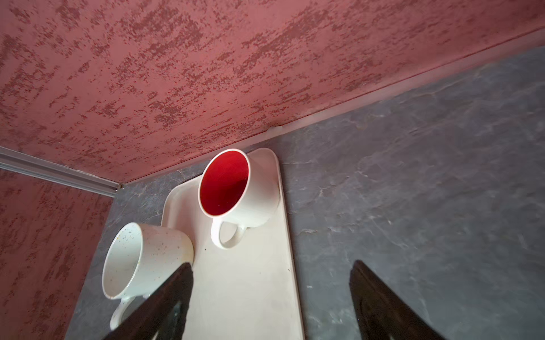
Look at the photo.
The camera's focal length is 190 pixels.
The horizontal and vertical correction to target the tray at (245, 298) is 0.03m to the left and 0.17m down.
Distance from the claw tips to the speckled mug at (148, 252) is estimated at 0.23m.
